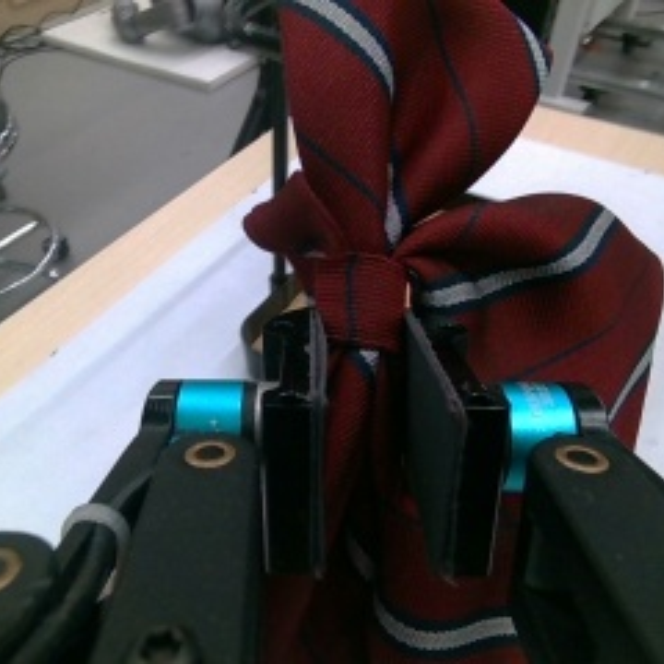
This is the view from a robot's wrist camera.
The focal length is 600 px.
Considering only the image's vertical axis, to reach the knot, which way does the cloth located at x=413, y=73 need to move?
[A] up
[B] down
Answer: B
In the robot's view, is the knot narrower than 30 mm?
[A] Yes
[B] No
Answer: A
